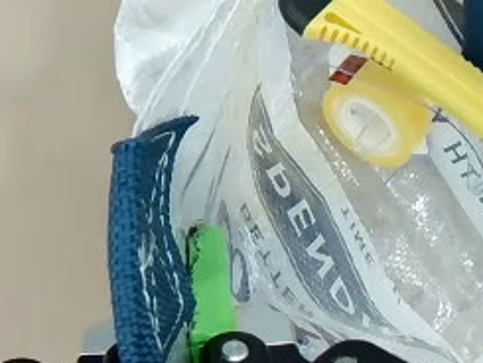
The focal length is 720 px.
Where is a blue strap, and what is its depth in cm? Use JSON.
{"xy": [152, 302], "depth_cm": 10.4}
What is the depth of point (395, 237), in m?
0.29
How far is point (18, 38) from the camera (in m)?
0.33
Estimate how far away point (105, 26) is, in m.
0.34
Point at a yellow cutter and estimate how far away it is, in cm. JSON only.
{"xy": [478, 103], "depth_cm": 23.1}
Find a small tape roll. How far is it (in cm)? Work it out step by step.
Position in the image: (371, 115)
Edge pixels: (340, 83), (413, 152)
Size in pixels = sqrt((413 - 340)**2 + (152 - 83)**2) = 100 px
Physical size ~ 4.1 cm
Depth = focal length * physical size / size in pixels = 720 * 4.1 / 100 = 29.5 cm
